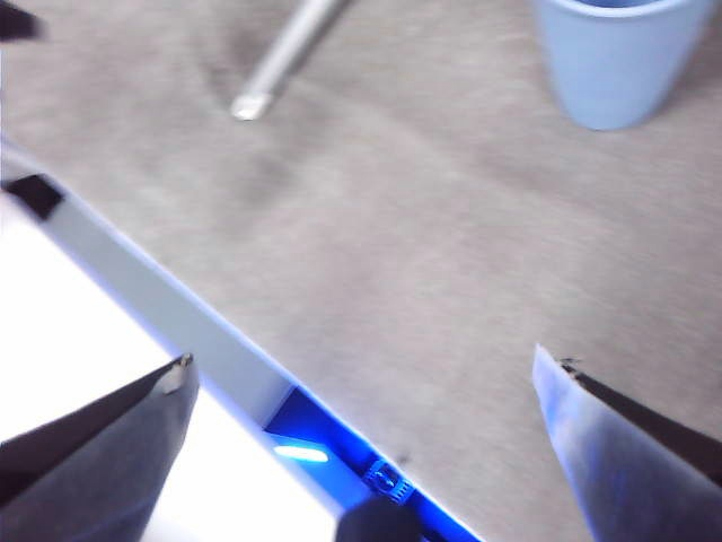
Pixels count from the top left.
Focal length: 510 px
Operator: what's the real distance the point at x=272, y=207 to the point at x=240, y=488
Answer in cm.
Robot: around 27.8 cm
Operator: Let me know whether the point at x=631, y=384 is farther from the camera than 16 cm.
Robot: yes
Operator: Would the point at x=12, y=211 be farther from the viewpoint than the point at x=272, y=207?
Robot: yes
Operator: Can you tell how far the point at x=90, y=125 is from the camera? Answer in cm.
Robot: around 43.4 cm
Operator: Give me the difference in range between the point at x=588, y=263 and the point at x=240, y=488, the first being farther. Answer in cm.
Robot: around 18.5 cm
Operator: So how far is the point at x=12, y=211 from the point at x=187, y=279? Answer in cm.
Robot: around 20.8 cm
